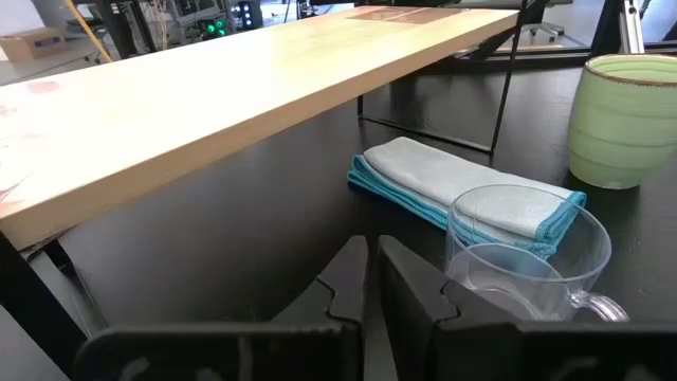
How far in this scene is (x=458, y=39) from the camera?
255 millimetres

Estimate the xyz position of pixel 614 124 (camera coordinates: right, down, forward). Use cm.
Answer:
(23.3, -6.0, 28.9)

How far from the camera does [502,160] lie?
37.8 centimetres

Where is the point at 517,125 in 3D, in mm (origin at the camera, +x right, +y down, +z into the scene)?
(233, -91, 450)

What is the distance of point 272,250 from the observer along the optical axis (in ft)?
0.959

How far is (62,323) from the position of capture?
0.369 feet

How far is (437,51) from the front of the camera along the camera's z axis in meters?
0.240

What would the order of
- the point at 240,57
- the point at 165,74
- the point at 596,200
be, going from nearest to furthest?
1. the point at 165,74
2. the point at 240,57
3. the point at 596,200

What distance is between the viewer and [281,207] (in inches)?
13.44

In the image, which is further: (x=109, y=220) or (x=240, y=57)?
(x=109, y=220)

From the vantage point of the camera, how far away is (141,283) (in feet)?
0.893

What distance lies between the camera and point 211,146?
0.137 m

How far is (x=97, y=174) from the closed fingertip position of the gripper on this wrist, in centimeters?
9.7

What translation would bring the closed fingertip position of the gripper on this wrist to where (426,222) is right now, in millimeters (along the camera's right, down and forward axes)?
(66, 6, 194)

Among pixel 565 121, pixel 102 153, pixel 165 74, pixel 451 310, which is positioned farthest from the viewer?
pixel 565 121

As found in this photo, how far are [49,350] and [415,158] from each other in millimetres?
328

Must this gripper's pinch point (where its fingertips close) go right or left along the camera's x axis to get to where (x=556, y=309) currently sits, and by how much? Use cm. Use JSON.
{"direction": "right", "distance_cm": 8.6}

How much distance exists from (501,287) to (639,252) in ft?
0.566

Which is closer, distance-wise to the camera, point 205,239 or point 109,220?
point 205,239

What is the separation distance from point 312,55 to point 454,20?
6.09 inches

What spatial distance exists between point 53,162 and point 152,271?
18.1 centimetres

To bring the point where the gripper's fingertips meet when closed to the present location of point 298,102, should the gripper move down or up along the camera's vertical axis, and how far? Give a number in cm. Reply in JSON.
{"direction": "up", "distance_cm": 6.3}

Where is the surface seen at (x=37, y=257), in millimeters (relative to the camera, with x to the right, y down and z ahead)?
(-276, 58, 307)

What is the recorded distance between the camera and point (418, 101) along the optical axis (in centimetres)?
55.2

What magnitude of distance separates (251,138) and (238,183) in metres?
0.250

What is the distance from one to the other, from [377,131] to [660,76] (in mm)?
289
